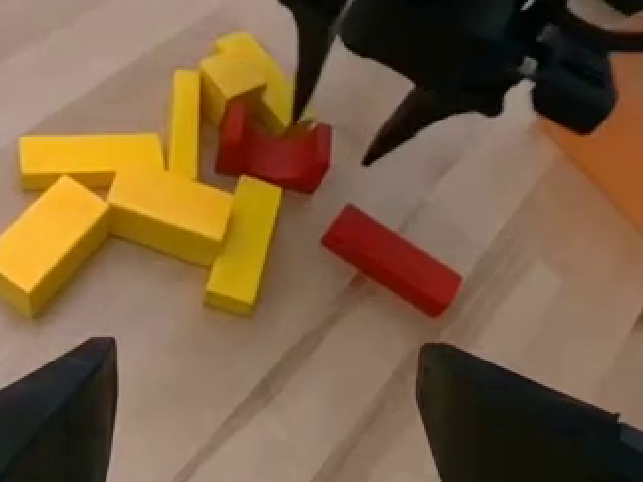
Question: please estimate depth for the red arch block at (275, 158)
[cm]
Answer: 37.4 centimeters

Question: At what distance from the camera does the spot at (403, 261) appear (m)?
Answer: 0.362 meters

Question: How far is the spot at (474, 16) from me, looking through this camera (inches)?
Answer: 8.7 inches

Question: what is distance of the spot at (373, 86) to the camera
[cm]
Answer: 44.7 centimeters

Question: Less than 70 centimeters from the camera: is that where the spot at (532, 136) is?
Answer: Yes

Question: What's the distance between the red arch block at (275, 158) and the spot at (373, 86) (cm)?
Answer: 10.9 centimeters

